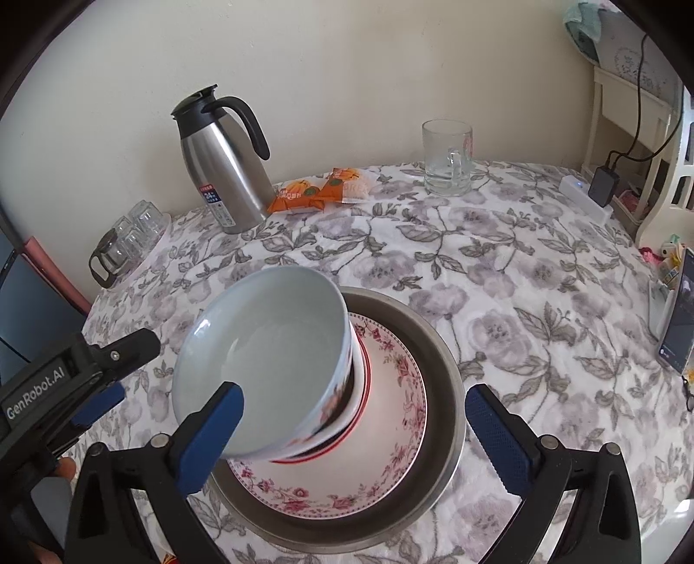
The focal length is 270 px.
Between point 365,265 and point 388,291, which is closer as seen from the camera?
point 388,291

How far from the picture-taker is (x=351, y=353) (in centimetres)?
12.4

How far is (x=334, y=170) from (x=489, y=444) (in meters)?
0.486

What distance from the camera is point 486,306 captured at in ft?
0.905

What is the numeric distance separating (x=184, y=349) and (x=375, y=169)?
476 mm

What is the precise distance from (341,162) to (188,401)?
0.546m

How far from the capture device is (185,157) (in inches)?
13.11

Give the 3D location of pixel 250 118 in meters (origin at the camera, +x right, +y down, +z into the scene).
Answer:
(-0.150, -0.277, 0.302)

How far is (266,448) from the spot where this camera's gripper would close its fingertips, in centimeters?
5.4

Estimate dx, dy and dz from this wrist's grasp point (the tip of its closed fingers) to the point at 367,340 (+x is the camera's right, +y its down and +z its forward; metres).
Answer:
(0.013, -0.005, 0.108)

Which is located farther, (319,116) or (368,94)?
(319,116)

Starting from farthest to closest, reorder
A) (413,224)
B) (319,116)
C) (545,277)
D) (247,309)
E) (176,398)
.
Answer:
(319,116)
(413,224)
(545,277)
(247,309)
(176,398)

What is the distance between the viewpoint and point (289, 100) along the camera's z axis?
1.316ft

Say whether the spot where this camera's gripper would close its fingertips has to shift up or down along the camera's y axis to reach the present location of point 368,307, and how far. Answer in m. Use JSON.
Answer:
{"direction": "up", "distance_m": 0.035}

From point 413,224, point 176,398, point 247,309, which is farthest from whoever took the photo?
point 413,224

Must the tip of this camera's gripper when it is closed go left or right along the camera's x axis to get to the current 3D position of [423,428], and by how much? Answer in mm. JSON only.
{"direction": "right", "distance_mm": 50}

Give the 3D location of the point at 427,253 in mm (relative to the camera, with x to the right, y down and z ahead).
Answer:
(98, -69, 336)

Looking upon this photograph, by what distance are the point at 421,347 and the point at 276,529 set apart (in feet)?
0.627

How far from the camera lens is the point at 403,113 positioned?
422mm

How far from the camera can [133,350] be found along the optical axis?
0.354ft

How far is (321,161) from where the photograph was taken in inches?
20.56

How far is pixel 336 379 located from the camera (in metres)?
0.107

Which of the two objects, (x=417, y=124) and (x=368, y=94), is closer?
(x=368, y=94)

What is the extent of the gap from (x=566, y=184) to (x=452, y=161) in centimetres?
25.2

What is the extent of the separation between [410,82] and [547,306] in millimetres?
456

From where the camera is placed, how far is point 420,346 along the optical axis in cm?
21.3

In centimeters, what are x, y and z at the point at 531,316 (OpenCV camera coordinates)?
(20.3, 1.2, 25.4)
